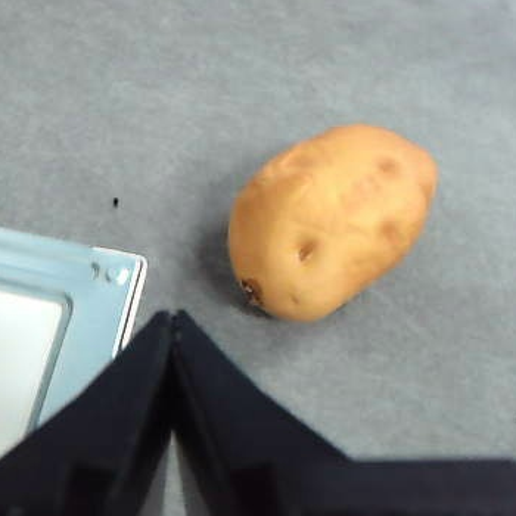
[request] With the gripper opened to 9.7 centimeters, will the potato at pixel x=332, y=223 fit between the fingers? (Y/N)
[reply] Y
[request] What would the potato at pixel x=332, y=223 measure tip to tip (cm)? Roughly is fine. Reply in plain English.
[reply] Around 9 centimeters long.
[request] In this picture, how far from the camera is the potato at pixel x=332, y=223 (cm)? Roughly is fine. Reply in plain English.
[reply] Roughly 24 centimeters.
